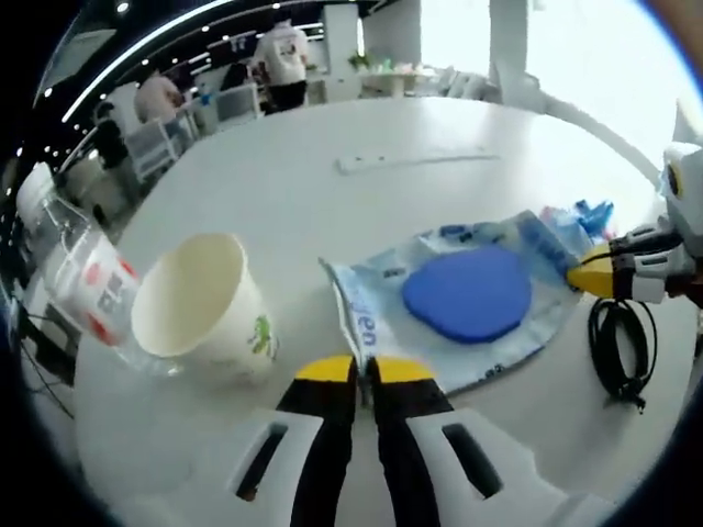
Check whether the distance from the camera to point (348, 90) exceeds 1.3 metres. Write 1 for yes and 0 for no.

1

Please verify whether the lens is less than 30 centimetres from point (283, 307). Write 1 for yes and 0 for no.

1

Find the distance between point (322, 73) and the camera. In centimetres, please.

393.9

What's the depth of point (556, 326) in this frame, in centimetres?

12.3

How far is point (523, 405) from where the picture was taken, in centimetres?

9.8

